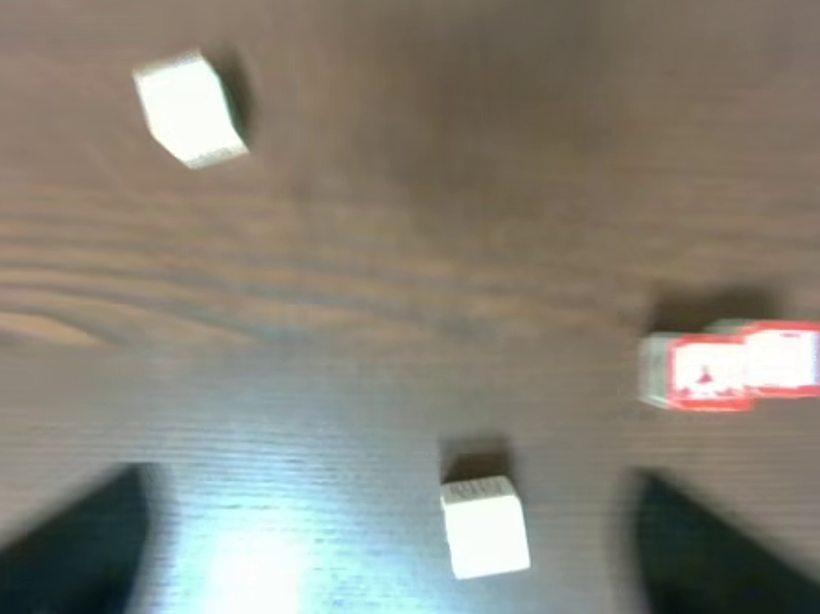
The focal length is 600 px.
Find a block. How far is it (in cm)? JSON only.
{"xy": [481, 502], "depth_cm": 24.6}
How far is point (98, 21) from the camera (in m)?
0.290
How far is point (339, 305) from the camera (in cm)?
28.1
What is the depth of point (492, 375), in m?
0.279
